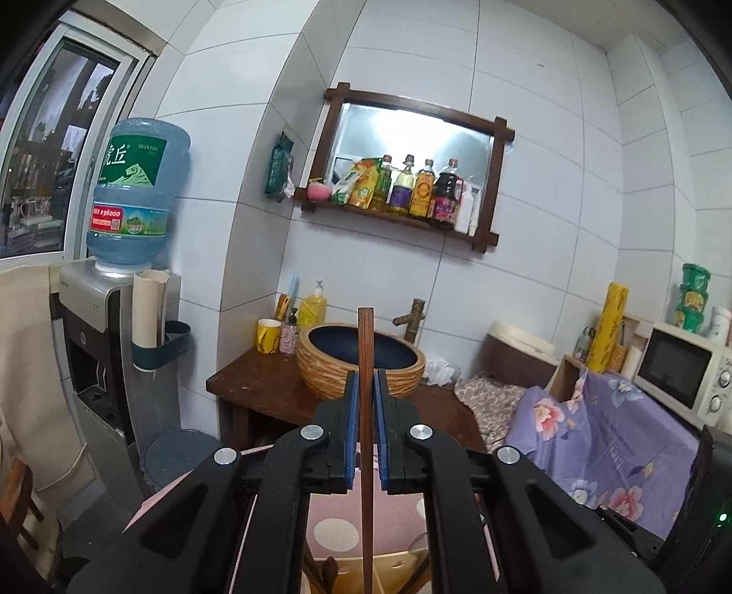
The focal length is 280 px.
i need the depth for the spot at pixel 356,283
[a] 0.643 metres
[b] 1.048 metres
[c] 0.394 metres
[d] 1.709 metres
b
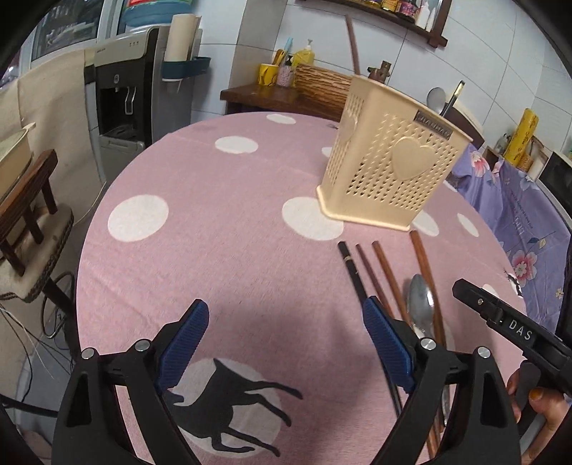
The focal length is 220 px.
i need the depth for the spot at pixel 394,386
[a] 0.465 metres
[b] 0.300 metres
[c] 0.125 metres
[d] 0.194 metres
c
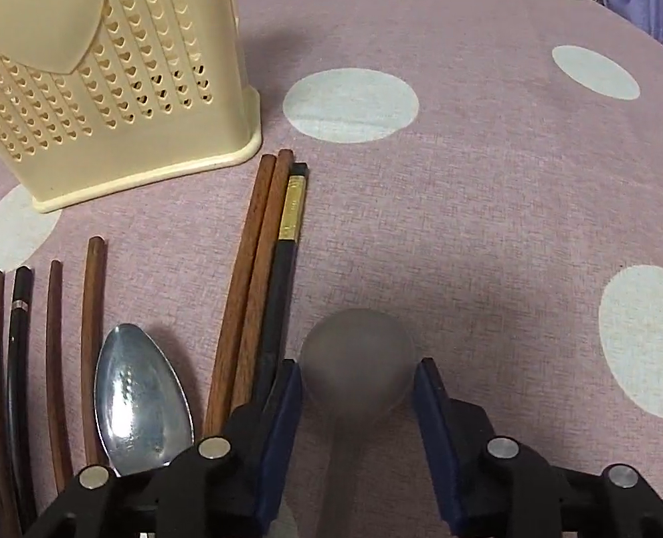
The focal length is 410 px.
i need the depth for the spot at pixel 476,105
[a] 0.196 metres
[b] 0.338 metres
a
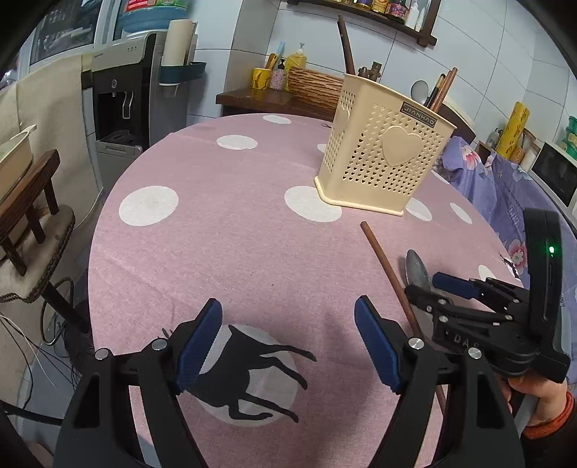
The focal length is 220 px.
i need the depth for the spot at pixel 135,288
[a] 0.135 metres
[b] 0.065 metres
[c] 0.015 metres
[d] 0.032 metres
a
